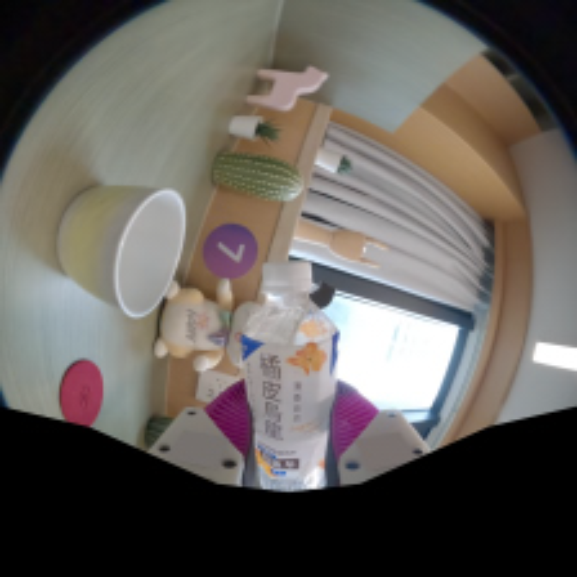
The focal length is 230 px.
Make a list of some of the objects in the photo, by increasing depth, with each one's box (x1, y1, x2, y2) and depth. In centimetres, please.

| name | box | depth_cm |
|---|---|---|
| white paper cup | [57, 185, 185, 317] | 9.3 |
| green cactus | [144, 417, 173, 448] | 32.6 |
| plush toy | [155, 278, 234, 371] | 34.8 |
| small potted plant | [229, 116, 281, 144] | 36.3 |
| green cactus | [211, 152, 304, 201] | 38.3 |
| white power socket | [196, 371, 242, 404] | 45.6 |
| purple round disc | [203, 224, 258, 278] | 45.8 |
| small potted plant | [314, 147, 353, 175] | 50.6 |
| wooden hand model | [294, 219, 389, 268] | 59.7 |
| white curtain | [291, 124, 492, 312] | 88.0 |
| window | [312, 263, 474, 438] | 121.8 |

